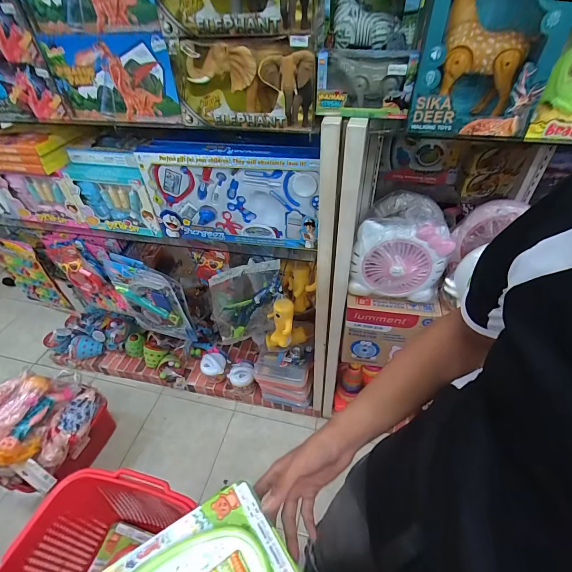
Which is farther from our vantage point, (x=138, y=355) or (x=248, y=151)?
(x=138, y=355)

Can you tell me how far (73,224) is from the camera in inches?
42.31

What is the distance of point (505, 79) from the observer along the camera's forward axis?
0.603m

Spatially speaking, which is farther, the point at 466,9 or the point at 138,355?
the point at 138,355

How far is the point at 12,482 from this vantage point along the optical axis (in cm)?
112.5

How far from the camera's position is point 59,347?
5.389 ft

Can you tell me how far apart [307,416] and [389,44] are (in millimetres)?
1382

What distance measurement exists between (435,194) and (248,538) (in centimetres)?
115.6

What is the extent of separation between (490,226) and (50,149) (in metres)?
1.258

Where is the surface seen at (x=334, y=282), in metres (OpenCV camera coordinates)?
(0.150, -0.011, 1.019)

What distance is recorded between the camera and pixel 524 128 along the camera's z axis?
2.013 ft

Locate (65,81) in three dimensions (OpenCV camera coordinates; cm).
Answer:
(-51.2, -47.7, 76.1)

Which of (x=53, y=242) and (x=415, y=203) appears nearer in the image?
(x=415, y=203)

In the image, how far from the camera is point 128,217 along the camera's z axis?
1.024m

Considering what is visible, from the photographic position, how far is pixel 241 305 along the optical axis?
1.142 metres

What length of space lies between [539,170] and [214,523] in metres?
1.089

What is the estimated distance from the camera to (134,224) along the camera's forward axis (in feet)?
3.385

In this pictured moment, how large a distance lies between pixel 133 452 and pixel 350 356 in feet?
3.322

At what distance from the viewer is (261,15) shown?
1.901ft

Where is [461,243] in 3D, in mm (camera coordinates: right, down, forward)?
(513, -124, 956)

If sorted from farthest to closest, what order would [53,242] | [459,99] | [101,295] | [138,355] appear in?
1. [138,355]
2. [101,295]
3. [53,242]
4. [459,99]

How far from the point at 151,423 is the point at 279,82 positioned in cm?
145.9

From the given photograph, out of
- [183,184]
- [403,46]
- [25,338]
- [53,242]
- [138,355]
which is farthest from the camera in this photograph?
[25,338]
